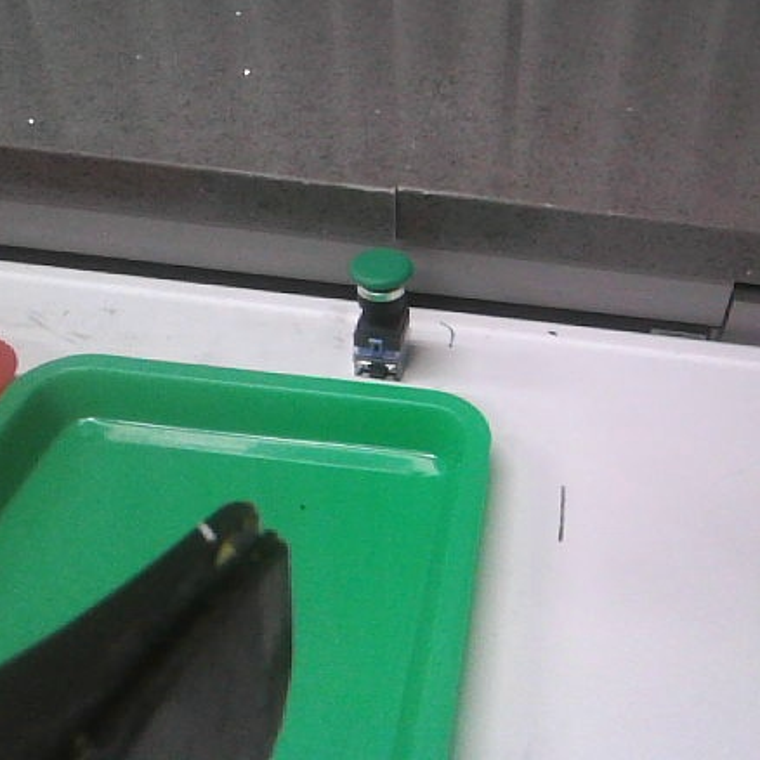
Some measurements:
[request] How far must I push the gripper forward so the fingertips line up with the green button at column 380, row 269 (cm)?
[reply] 38.3 cm
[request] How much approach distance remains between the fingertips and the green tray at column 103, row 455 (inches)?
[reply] 12.2 in
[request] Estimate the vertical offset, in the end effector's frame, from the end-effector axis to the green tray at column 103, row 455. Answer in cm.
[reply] 15.9 cm down
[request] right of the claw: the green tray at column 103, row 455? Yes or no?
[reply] No
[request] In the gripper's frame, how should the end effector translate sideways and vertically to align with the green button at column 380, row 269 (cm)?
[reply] 8.1 cm left and 7.6 cm down
